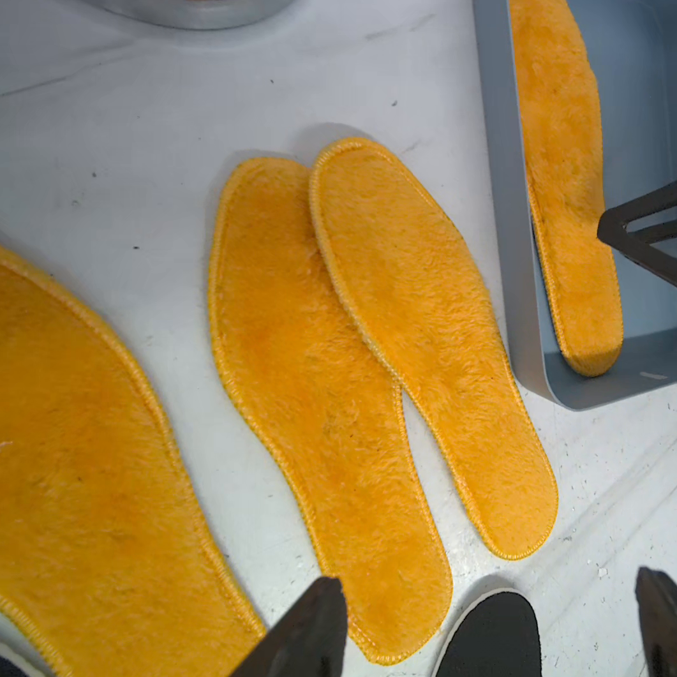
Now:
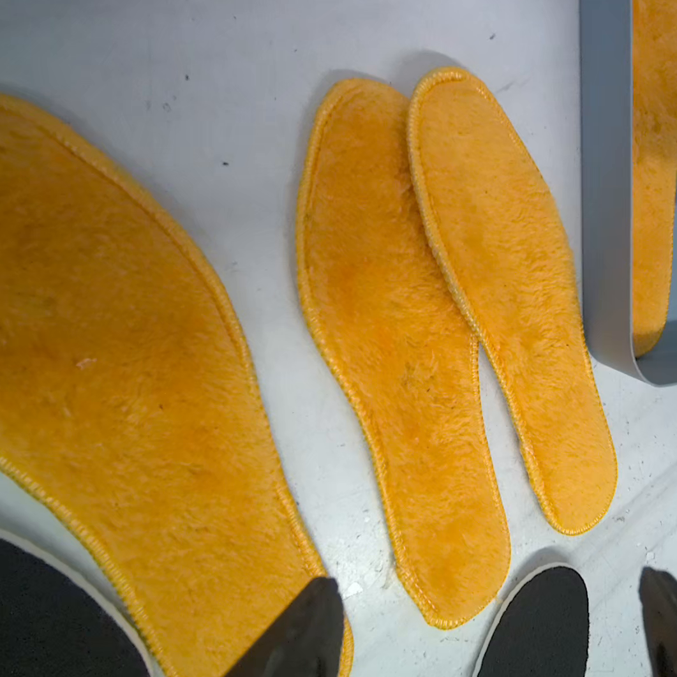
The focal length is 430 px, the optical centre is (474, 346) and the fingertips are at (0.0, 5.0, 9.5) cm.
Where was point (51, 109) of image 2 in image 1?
out of view
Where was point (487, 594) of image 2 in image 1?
[430, 626]
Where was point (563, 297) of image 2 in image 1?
[483, 334]
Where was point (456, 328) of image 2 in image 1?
[376, 375]
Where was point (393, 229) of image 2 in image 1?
[304, 290]
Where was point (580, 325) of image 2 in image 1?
[505, 358]
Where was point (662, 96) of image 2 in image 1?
[574, 141]
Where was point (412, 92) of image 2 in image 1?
[313, 165]
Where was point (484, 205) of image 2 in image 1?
[394, 258]
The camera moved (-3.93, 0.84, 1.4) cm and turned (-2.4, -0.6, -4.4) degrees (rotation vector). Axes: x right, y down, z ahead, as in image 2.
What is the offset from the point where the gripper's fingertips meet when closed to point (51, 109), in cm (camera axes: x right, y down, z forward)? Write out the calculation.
Same point in image 1: out of view, so can't triangulate
Depth by eye ≈ 13.3 cm
Right of the camera ≈ -13.2 cm
Down from the camera ≈ -6.9 cm
From the fingertips = (right, down, depth) - fingertips = (-13.2, -6.9, 13.3) - (0.0, 5.0, 9.5) = (-13.2, -11.9, 3.8) cm
Would closing now pinch that exact spot? no
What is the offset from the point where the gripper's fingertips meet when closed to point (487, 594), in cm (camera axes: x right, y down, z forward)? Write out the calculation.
Same point in image 1: (430, 626)
Lens distortion: small
With the camera's turn undone = (430, 626) rotated by (2.4, 0.6, 4.4) degrees = (416, 597)
Disparity in x = 416 - 487 = -71 px
Pixels from centre = 416 - 474 = -58 px
Depth = (focal length × move right - pixels from centre × move ahead) / disparity = (430 × (-3.93) - (-58) × 1.4) / (-71) = (-1689.9 - (-81.2)) / (-71) = -1608.7 / (-71) = 22.7 cm
Right of the camera ≈ 0.7 cm
Down from the camera ≈ 12.3 cm
From the fingertips = (right, down, depth) - fingertips = (0.7, 12.3, 22.7) - (0.0, 5.0, 9.5) = (0.7, 7.3, 13.2) cm
Would closing now pinch that exact spot? no
